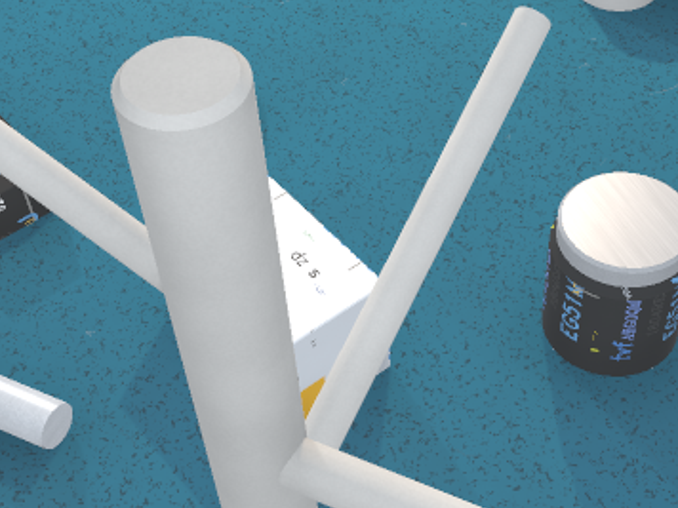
Q: Camera distance of the spot at pixel (343, 459)?
A: 12.0 inches
Q: Need to know the nearer one: the spot at pixel (421, 341) or the spot at pixel (246, 94).
A: the spot at pixel (246, 94)
Q: Compare the spot at pixel (625, 238) with the spot at pixel (84, 322): which one is closer to the camera?
A: the spot at pixel (625, 238)
Q: Is the spot at pixel (117, 155) nearer the camera than the spot at pixel (237, 495), or is it the reverse?
A: the spot at pixel (237, 495)
